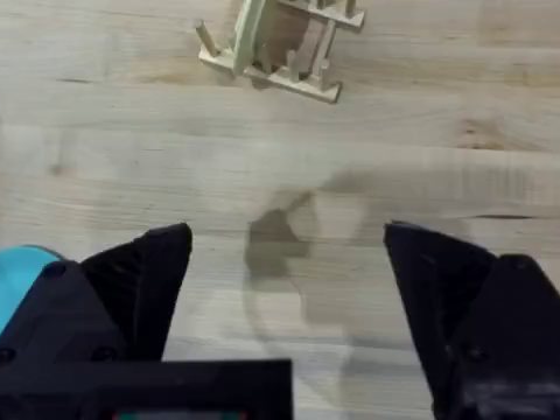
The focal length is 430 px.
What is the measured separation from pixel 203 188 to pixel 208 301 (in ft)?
0.336

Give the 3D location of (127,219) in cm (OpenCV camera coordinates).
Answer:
(-13.9, 0.9, 39.3)

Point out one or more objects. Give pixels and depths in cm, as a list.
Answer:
- rack [281, 47]: 38.3 cm

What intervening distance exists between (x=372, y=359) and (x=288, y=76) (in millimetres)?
258

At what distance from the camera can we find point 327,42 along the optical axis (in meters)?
0.377

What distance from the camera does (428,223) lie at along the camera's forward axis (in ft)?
1.220

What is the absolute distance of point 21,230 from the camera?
0.401m

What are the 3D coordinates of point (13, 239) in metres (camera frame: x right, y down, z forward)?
(-0.249, 0.028, 0.401)

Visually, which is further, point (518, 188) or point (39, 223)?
point (39, 223)

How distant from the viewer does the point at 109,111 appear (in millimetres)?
395

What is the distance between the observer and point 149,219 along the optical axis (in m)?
0.391

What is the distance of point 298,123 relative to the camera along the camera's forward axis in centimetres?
38.1

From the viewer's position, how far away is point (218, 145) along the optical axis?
38.7 cm

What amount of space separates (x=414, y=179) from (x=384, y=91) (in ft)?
0.269

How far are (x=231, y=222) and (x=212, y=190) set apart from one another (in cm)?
3.3

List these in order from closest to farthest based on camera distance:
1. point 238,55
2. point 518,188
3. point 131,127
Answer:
1. point 238,55
2. point 518,188
3. point 131,127

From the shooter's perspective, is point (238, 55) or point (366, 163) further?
point (366, 163)

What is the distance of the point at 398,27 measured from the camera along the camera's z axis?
1.231 feet
